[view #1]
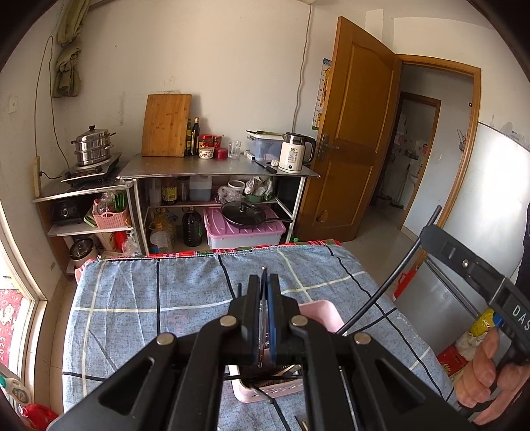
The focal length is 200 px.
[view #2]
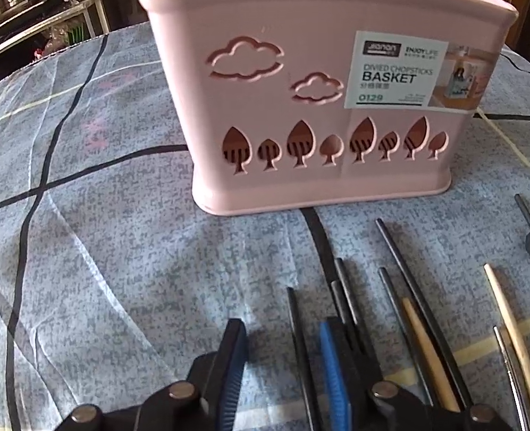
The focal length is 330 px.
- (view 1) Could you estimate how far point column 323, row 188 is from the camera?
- approx. 1.50 m
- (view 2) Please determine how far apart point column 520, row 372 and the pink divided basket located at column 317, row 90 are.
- approx. 0.15 m
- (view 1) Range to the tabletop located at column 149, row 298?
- approx. 0.37 m
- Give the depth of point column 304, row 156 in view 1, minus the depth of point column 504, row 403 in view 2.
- 1.12 m
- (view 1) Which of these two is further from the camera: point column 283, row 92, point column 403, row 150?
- point column 403, row 150
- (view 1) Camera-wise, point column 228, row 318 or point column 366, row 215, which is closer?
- point column 228, row 318
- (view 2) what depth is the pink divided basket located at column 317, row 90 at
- approx. 0.12 m
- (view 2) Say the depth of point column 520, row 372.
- approx. 0.10 m
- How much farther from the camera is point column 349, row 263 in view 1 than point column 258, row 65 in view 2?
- 0.47 m
